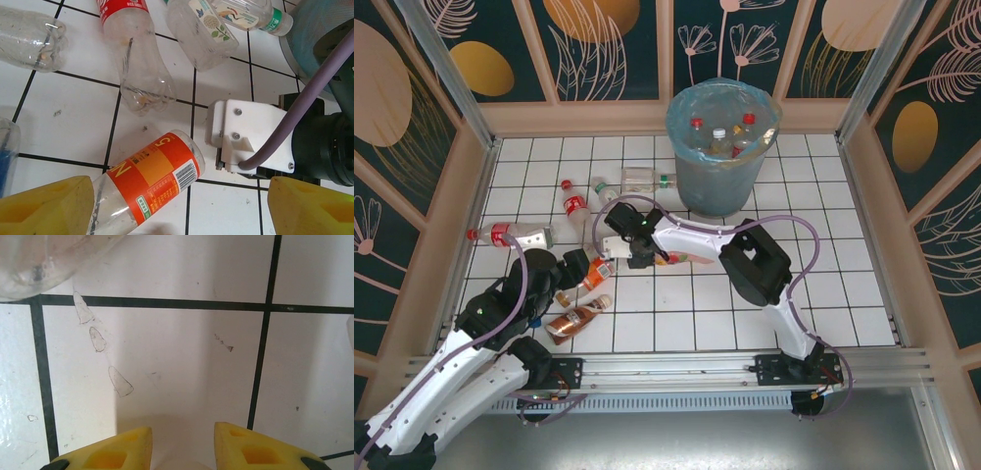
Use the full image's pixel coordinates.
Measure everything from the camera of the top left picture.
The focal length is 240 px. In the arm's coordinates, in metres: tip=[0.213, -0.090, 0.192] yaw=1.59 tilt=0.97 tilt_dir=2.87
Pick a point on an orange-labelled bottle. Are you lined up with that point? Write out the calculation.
Orange-labelled bottle: pixel (151, 179)
Going straight down, the gripper lands at: (120, 202)
Error right in the picture ~ 0.024 m
Error up in the picture ~ 0.020 m
Picture right, in the arm's axes = (cos(yaw), sin(yaw)) = (cos(1.59), sin(1.59)) = (-0.019, 1.000)
Picture up, in the arm's axes = (-sin(yaw), cos(yaw)) = (-1.000, -0.019)
Move = error right * picture right + error up * picture up = 0.024 * (-0.019, 1.000) + 0.020 * (-1.000, -0.019) = (-0.020, 0.024) m
Goal = tip + move = (0.213, -0.090) + (-0.020, 0.024) = (0.193, -0.066) m
Distance to move = sqrt((-0.020)**2 + 0.024**2) = 0.031 m
Lined up (within 0.02 m)? 0.031 >= 0.02, so no
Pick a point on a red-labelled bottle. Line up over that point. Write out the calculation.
Red-labelled bottle: pixel (127, 20)
Going straight down, the gripper lands at: (120, 202)
Error right in the picture ~ -0.012 m, after correcting for the viewing angle (in raw pixels, the point is right of the landing spot)
Error up in the picture ~ 0.194 m
Picture right, in the arm's axes = (cos(yaw), sin(yaw)) = (cos(1.59), sin(1.59)) = (-0.019, 1.000)
Picture up, in the arm's axes = (-sin(yaw), cos(yaw)) = (-1.000, -0.019)
Move = error right * picture right + error up * picture up = -0.012 * (-0.019, 1.000) + 0.194 * (-1.000, -0.019) = (-0.194, -0.016) m
Goal = tip + move = (0.213, -0.090) + (-0.194, -0.016) = (0.019, -0.106) m
Distance to move = sqrt((-0.194)**2 + (-0.016)**2) = 0.195 m
Lined up before the move (within 0.02 m)? 0.195 >= 0.02, so no
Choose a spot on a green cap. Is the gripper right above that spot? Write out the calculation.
Green cap: pixel (275, 20)
Going straight down, the gripper lands at: (120, 202)
Error right in the picture ~ 0.237 m
Error up in the picture ~ 0.295 m
Picture right, in the arm's axes = (cos(yaw), sin(yaw)) = (cos(1.59), sin(1.59)) = (-0.019, 1.000)
Picture up, in the arm's axes = (-sin(yaw), cos(yaw)) = (-1.000, -0.019)
Move = error right * picture right + error up * picture up = 0.237 * (-0.019, 1.000) + 0.295 * (-1.000, -0.019) = (-0.300, 0.231) m
Goal = tip + move = (0.213, -0.090) + (-0.300, 0.231) = (-0.087, 0.141) m
Distance to move = sqrt((-0.300)**2 + 0.231**2) = 0.379 m
Lined up (within 0.02 m)? 0.379 >= 0.02, so no
